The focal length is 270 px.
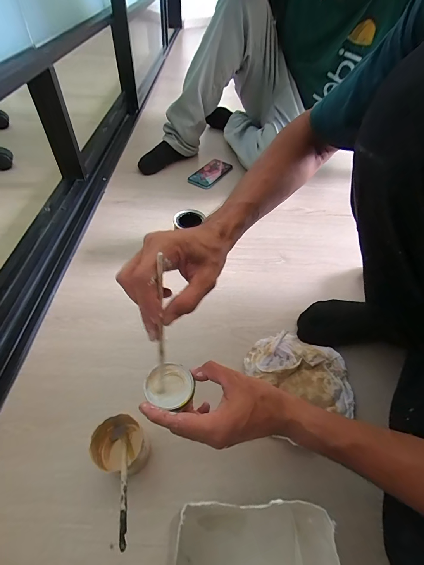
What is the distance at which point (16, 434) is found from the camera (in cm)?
39.1

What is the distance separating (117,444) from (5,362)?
26.5 cm

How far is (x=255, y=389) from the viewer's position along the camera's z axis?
1.021ft

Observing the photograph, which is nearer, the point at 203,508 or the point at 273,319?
the point at 203,508

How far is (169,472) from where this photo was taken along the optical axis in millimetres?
372

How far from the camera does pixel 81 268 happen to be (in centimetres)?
58.2

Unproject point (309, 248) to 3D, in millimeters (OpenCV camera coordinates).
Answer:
(237, -82, 671)

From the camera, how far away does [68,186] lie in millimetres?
722

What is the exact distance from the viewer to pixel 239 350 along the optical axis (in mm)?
488

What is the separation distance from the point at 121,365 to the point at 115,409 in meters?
0.071

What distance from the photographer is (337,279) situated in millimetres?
612

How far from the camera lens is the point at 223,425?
280 millimetres

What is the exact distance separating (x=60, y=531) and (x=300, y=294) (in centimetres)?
52.7

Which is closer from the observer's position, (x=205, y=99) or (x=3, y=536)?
(x=3, y=536)

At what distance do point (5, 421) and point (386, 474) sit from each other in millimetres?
486

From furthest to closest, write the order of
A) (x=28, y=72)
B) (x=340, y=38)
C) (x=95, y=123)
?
(x=95, y=123), (x=340, y=38), (x=28, y=72)

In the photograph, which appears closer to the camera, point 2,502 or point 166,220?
point 2,502

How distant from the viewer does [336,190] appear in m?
0.823

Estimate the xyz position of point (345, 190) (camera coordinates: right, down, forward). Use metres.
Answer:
(0.399, -0.276, 0.825)

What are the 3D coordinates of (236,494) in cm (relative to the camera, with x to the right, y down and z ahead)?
(3.2, 28.1, 36.4)

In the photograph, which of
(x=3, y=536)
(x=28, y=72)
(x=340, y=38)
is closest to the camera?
(x=3, y=536)

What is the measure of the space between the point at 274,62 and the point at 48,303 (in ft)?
2.763

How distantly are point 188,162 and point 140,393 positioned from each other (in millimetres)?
716
